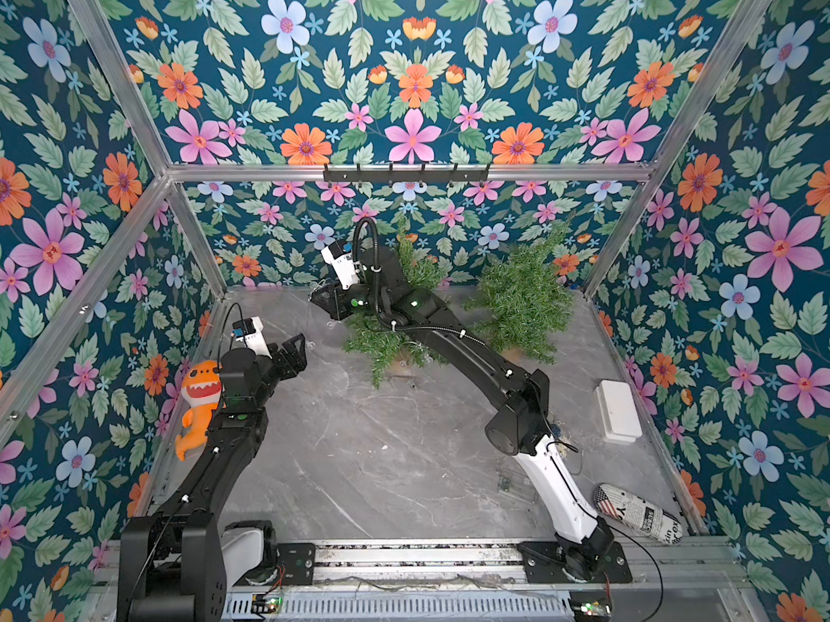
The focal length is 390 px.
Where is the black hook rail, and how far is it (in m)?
(331, 176), 0.933 m
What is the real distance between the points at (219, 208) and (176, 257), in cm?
17.5
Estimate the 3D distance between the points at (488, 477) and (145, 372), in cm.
83.0
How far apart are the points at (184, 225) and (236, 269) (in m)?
0.20
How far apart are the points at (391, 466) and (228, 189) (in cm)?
80.2
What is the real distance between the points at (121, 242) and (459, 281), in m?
0.91
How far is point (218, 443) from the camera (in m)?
0.57
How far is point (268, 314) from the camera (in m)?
1.17
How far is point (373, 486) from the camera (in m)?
0.85
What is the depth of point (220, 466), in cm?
52.3
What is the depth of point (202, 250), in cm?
112.7
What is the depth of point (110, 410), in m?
0.79
